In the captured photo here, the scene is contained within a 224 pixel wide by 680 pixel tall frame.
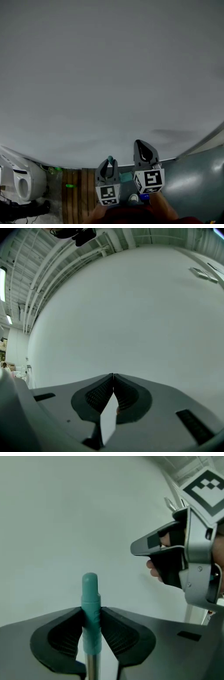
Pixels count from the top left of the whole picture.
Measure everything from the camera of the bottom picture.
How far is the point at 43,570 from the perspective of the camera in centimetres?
15.6

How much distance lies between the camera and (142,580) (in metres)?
0.303

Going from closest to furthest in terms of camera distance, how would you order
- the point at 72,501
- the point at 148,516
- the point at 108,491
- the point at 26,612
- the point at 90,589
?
the point at 90,589, the point at 26,612, the point at 72,501, the point at 108,491, the point at 148,516

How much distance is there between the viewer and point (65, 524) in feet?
0.594

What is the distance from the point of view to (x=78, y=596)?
7.56 inches

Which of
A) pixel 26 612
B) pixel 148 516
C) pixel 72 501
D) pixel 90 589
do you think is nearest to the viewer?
pixel 90 589

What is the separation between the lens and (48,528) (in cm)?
16.0

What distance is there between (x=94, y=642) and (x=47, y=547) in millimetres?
198

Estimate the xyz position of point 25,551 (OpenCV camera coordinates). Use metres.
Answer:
(-0.185, -0.036, 0.133)

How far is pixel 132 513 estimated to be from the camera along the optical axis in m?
0.299

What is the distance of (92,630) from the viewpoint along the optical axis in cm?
9.0

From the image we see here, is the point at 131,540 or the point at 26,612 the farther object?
the point at 131,540

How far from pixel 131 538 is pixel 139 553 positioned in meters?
0.137

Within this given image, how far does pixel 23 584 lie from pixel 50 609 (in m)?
0.084

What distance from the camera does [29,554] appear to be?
138 millimetres

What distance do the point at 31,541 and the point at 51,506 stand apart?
106mm

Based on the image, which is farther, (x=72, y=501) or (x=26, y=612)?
(x=72, y=501)

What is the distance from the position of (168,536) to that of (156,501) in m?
0.480

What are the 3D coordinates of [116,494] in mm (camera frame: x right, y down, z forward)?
(29, -264, 271)

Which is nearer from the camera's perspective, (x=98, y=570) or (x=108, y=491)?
(x=98, y=570)

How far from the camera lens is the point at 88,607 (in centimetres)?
8.9

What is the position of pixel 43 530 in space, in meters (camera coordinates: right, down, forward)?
(-0.152, -0.089, 0.154)

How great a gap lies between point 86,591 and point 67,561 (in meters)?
0.125
